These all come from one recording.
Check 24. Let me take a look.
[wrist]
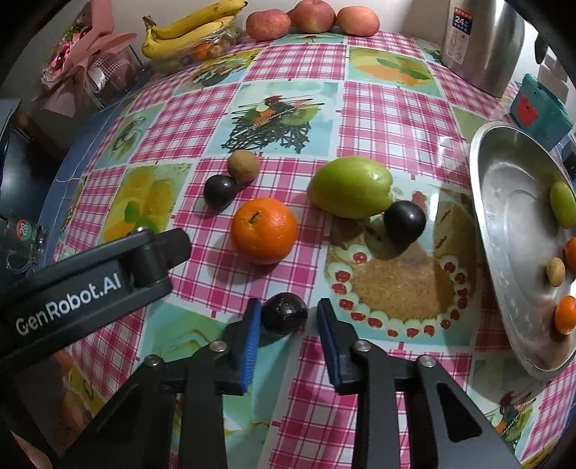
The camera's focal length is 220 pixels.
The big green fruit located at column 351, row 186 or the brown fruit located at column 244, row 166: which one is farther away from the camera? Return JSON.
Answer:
{"estimate": "brown fruit"}
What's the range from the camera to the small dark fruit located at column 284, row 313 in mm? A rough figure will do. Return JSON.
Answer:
{"estimate_mm": 109}
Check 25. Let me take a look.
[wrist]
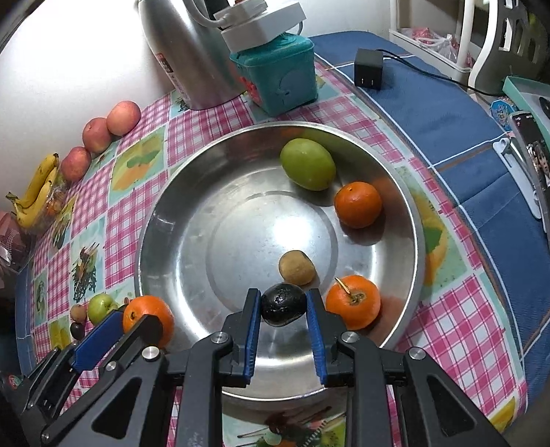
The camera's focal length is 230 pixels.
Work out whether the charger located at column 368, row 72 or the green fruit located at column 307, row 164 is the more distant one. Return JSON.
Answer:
{"estimate": "charger"}
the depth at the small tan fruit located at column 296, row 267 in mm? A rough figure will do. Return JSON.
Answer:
{"estimate_mm": 150}
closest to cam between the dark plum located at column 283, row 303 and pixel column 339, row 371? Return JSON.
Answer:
{"estimate": "pixel column 339, row 371"}
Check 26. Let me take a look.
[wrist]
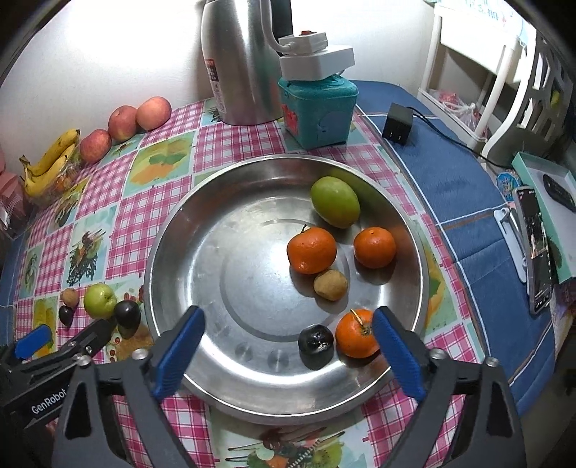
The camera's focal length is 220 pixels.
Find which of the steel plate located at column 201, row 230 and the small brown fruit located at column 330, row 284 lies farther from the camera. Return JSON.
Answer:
{"estimate": "steel plate"}
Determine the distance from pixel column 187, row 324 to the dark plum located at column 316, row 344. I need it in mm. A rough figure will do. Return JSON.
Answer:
{"estimate_mm": 90}
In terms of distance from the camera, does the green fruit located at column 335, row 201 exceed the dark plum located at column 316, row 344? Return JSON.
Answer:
{"estimate": true}
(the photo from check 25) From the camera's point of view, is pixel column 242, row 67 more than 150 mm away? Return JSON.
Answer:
{"estimate": true}
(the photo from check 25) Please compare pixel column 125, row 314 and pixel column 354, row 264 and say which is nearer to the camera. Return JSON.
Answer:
{"estimate": "pixel column 125, row 314"}
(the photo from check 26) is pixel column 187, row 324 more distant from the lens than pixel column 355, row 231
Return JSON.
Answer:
{"estimate": false}
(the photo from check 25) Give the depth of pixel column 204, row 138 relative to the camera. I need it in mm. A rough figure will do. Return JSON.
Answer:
{"estimate_mm": 262}
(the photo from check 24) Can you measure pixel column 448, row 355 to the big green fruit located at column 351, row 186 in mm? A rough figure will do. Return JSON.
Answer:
{"estimate_mm": 123}
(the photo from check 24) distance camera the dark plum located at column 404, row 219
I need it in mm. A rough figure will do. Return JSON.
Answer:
{"estimate_mm": 115}
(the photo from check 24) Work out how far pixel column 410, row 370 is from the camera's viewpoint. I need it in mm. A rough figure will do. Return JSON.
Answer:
{"estimate_mm": 65}
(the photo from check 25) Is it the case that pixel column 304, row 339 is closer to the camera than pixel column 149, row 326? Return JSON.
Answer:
{"estimate": false}
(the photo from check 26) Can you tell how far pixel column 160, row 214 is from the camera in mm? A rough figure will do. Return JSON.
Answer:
{"estimate_mm": 227}
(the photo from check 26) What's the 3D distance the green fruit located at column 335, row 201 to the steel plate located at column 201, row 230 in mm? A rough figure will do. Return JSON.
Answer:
{"estimate_mm": 128}
